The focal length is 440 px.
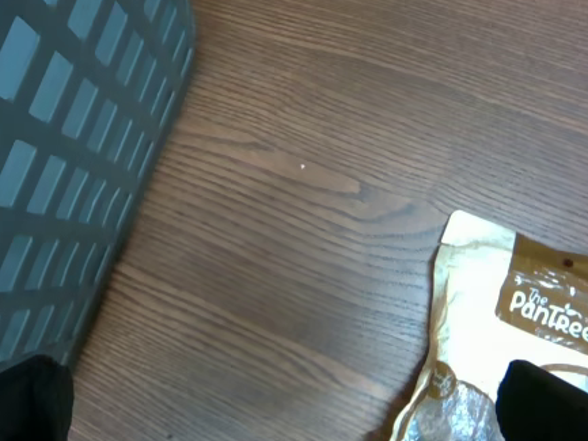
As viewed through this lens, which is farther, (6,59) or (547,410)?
(6,59)

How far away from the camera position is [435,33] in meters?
0.332

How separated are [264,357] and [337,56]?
0.747ft

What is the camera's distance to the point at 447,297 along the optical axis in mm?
287

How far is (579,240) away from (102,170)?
1.005 ft

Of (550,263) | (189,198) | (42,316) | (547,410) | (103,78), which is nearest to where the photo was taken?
(547,410)

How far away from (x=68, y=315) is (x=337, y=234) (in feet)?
0.595

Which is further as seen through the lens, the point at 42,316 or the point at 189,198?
the point at 189,198

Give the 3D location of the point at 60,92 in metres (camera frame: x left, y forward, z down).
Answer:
(0.094, 0.174, -0.051)

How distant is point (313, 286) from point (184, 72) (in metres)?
0.172

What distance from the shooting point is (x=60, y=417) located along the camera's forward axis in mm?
95

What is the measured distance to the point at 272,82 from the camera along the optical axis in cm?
33.5

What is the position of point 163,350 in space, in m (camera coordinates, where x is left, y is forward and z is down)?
(0.094, 0.313, 0.094)

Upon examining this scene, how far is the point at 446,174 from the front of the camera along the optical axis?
1.039 ft

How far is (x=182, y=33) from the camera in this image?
0.273m

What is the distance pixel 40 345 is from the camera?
23.1 centimetres

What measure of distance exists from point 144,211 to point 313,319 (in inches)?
5.84

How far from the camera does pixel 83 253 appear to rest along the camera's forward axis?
24.4cm

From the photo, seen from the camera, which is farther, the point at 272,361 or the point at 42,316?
the point at 272,361

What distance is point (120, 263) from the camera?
1.060 ft

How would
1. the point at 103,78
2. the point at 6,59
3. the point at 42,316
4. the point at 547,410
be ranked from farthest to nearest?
the point at 42,316 > the point at 103,78 > the point at 6,59 > the point at 547,410

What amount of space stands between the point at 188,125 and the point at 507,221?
0.789 ft

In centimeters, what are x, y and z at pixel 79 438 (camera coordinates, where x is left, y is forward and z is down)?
(15.6, 30.9, 15.9)
